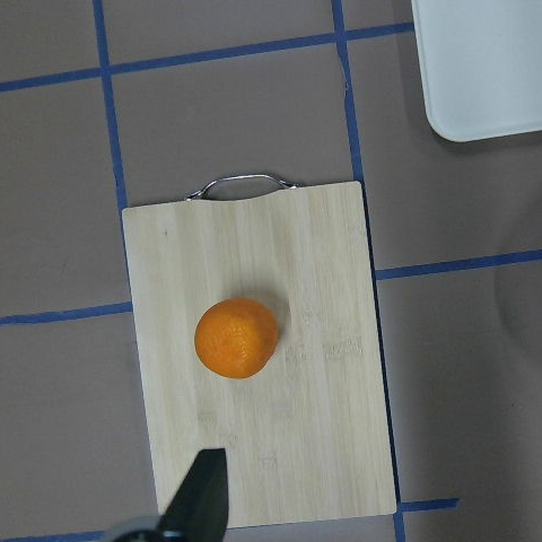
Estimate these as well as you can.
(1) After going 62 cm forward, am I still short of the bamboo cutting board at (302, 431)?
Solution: no
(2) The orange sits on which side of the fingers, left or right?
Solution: left
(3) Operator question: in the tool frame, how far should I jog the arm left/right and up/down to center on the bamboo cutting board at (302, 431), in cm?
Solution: 5.5 cm to the left / 14.3 cm down
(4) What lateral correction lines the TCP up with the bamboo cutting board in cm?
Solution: 5.5 cm to the left
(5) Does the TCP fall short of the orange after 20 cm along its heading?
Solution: yes
